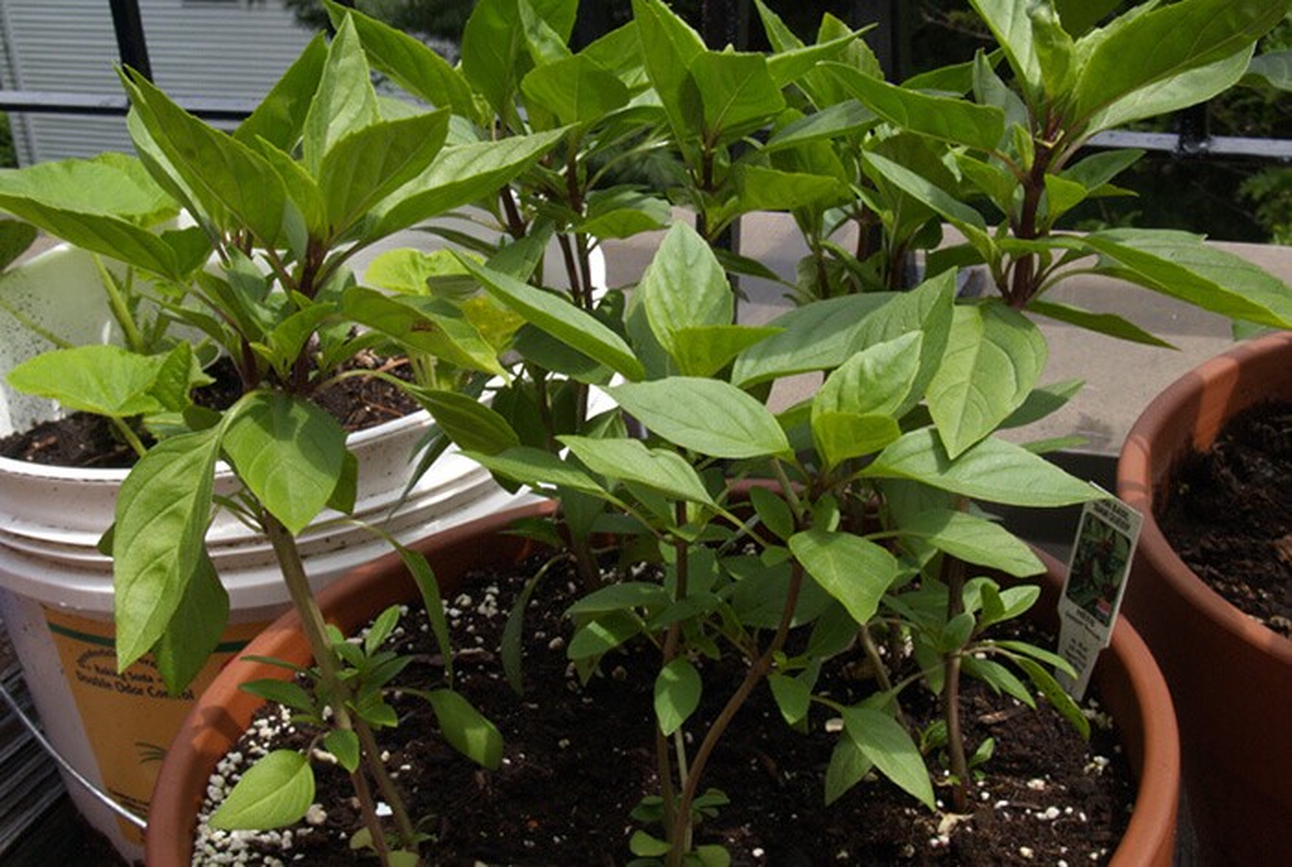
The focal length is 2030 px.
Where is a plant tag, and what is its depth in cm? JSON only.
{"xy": [1095, 585], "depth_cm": 83.8}
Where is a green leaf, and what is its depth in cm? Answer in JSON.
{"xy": [161, 535], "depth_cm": 67.1}
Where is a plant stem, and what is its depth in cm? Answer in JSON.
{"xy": [334, 683], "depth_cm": 76.9}
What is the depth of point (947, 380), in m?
0.704
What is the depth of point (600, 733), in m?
0.878
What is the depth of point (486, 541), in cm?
97.3
